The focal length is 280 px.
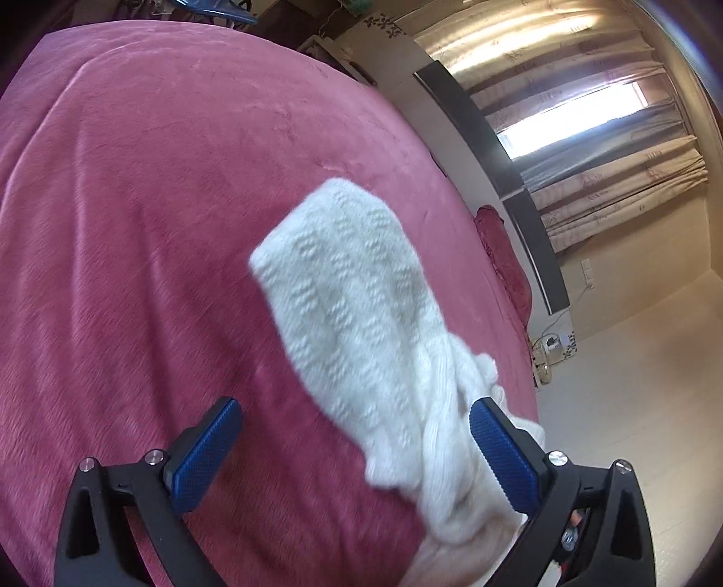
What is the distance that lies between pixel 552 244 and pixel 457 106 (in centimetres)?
115.3

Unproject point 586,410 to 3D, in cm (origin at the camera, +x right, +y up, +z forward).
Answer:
(165.6, -69.7, 142.7)

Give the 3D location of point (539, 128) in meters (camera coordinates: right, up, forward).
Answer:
(1.178, 1.207, 1.218)

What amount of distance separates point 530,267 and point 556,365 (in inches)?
37.50

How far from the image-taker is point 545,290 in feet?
5.714

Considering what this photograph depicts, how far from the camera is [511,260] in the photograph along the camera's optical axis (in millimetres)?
1517

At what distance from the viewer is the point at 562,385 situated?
5.797ft

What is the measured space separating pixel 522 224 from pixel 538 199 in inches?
9.01

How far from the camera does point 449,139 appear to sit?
1.422 m

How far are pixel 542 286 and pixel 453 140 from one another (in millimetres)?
1212

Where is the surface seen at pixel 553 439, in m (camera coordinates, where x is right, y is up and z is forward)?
(1.407, -0.902, 1.501)

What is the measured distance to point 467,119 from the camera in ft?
4.347

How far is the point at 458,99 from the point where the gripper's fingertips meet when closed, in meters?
1.873

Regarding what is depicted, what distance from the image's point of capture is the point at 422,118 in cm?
139.0

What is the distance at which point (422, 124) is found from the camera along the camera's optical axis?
1.408 metres

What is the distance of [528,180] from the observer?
145.7cm

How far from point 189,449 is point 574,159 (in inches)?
85.52

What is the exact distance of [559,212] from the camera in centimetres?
148.0

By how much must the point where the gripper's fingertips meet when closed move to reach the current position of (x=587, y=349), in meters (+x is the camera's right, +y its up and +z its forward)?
(1.951, -0.266, 1.638)

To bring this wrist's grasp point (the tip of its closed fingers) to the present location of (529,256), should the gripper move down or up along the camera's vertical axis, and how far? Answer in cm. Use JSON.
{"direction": "up", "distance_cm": 44.1}

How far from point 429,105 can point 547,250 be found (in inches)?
49.53

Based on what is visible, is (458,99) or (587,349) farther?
(587,349)
